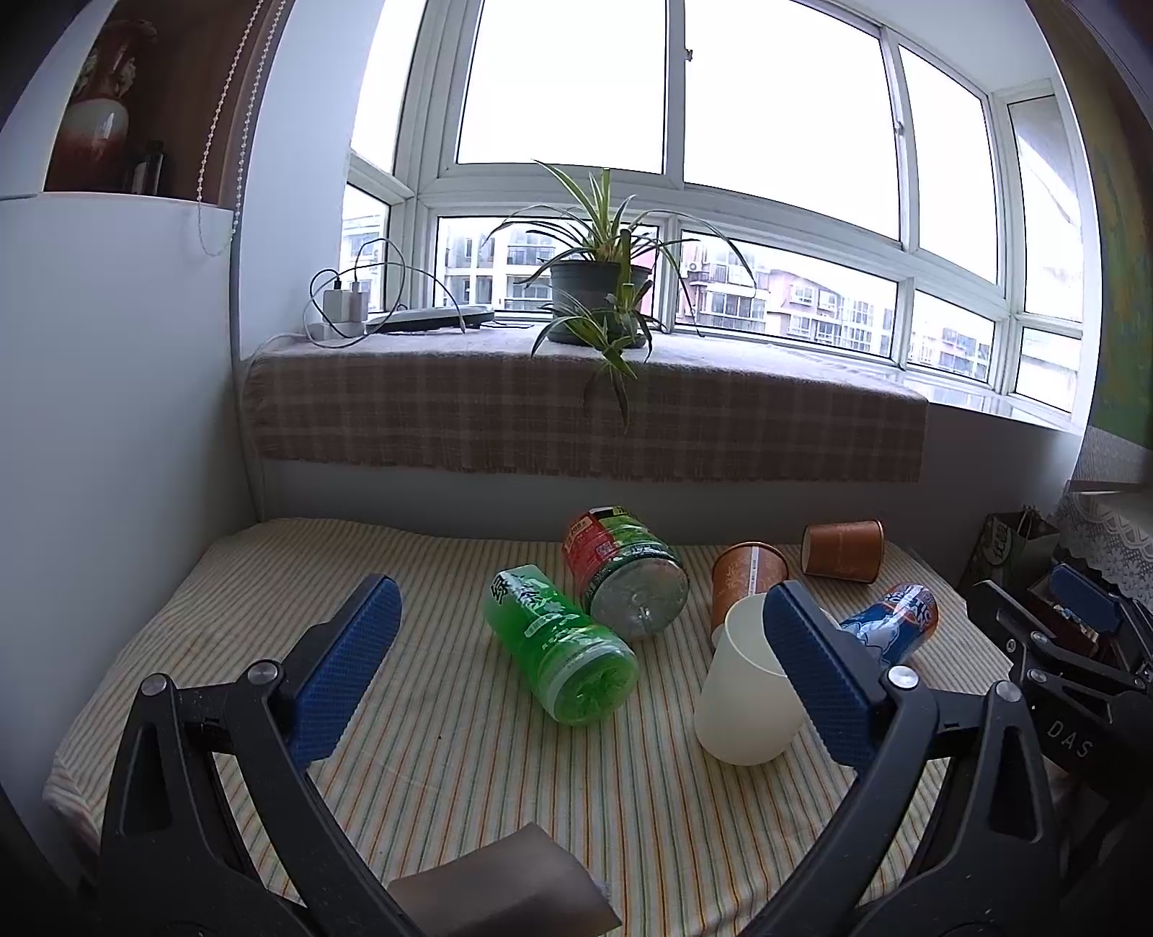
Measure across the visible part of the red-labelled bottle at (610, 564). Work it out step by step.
Physical size ≈ 11.8 cm
Edge pixels: (568, 527), (673, 620)
Size in the image = √((673 − 568)² + (620 − 527)²) = 140 px
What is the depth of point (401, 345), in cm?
49.1
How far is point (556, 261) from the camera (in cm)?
52.9
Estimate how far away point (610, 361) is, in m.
0.408
